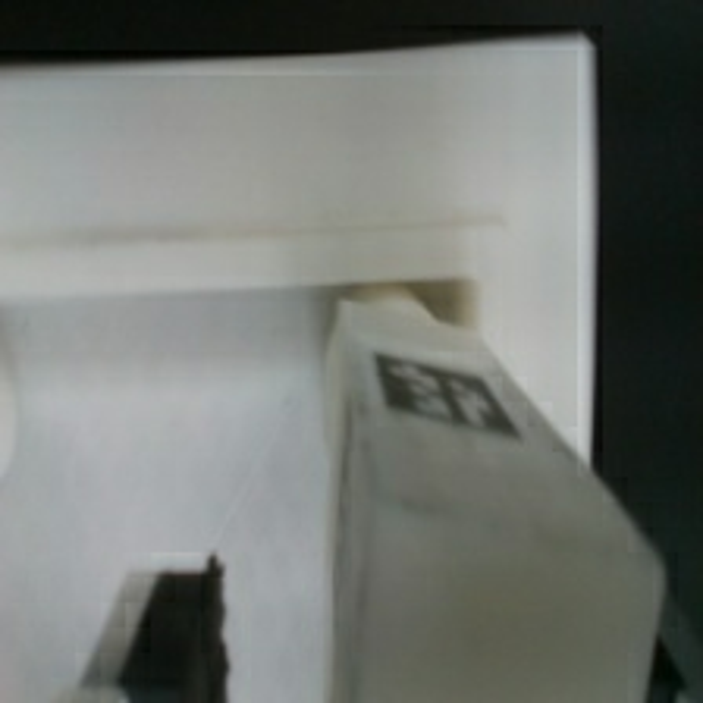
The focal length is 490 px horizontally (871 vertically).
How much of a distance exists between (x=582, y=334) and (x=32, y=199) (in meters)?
0.121

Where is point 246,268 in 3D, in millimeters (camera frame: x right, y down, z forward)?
(-24, -10, 109)

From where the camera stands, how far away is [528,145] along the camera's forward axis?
0.109 meters

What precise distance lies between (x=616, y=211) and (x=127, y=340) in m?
0.138

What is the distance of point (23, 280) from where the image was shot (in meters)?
0.106

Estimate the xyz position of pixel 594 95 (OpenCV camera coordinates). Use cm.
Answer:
(6.6, -3.9, 13.7)

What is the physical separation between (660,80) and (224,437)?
13.4cm

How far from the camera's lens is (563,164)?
110mm

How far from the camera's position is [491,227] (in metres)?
0.111

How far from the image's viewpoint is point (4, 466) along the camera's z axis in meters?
0.136

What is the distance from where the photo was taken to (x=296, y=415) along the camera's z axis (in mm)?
141

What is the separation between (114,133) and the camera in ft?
0.340

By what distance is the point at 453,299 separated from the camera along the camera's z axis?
0.113 m

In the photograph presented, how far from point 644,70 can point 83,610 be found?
18.0 cm

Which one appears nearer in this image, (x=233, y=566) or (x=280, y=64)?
(x=280, y=64)

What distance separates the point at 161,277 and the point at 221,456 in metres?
0.042

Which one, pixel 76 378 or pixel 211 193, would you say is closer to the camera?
pixel 211 193

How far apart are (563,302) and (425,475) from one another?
0.224 feet

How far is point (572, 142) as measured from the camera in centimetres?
10.9

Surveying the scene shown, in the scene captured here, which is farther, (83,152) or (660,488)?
(660,488)

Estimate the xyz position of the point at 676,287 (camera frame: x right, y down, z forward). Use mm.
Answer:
(93, -10, 145)
